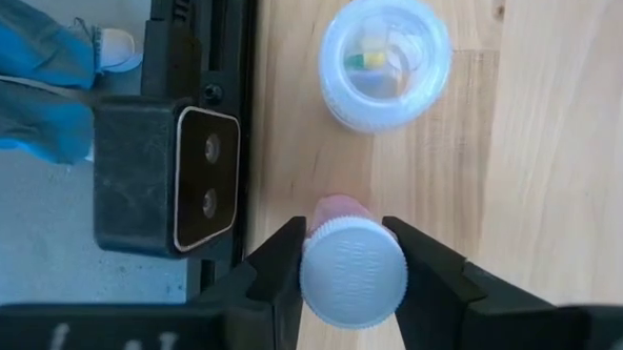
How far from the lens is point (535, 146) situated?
0.134 m

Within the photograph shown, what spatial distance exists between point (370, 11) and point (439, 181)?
83mm

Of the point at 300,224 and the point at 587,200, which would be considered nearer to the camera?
the point at 300,224

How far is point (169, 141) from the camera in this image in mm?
90

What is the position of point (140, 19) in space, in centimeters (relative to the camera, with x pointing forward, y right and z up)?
(14.6, -7.3, 6.7)

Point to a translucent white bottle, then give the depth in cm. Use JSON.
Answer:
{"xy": [384, 58], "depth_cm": 7.9}

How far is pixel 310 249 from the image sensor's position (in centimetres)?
8.1

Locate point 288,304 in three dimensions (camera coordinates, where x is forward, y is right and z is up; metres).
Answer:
(0.070, -0.005, -0.027)

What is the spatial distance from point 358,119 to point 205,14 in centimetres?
8.5

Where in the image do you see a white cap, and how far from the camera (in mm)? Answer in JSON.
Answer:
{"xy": [354, 272], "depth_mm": 81}

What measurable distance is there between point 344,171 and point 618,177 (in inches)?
4.23

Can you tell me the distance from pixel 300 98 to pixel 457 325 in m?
0.103

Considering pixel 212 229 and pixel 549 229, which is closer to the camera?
pixel 212 229

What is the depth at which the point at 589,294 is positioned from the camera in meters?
0.137

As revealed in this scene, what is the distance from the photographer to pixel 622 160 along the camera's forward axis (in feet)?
0.430

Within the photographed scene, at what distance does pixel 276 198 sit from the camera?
0.146 m

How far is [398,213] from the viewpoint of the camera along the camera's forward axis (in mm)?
141

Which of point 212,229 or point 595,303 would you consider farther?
point 595,303

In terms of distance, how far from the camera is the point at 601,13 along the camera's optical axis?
0.417 ft
